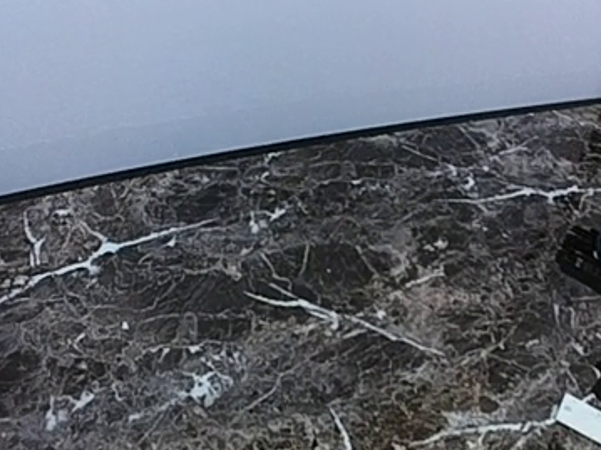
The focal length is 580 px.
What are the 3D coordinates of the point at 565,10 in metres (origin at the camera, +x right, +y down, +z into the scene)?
(0.348, -0.286, 0.670)

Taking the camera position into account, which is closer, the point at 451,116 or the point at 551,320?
the point at 551,320

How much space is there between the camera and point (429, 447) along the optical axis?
1.284ft

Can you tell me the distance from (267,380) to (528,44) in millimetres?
549

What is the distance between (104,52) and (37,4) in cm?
8.1

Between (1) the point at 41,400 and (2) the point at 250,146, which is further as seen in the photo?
(2) the point at 250,146

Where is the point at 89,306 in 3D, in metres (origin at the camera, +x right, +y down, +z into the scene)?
(-0.174, 0.067, 0.449)

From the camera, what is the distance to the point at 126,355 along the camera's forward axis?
423 millimetres

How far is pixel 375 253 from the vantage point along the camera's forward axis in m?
0.522

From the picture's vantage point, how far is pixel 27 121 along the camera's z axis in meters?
0.506

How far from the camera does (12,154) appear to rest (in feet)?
1.713

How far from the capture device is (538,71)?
73.2cm

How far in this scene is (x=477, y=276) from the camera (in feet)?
1.686

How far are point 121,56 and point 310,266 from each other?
261 millimetres

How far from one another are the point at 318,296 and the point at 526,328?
0.611 ft

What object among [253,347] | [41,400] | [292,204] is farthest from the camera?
[292,204]

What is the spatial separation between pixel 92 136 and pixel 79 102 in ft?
0.140

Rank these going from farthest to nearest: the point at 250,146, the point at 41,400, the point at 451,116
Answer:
the point at 451,116 > the point at 250,146 > the point at 41,400

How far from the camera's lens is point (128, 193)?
0.544 meters

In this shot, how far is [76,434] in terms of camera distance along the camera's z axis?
372 millimetres

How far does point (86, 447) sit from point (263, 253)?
228 mm

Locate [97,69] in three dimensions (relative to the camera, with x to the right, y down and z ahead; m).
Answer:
(-0.190, -0.143, 0.501)

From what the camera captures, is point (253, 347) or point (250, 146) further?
point (250, 146)
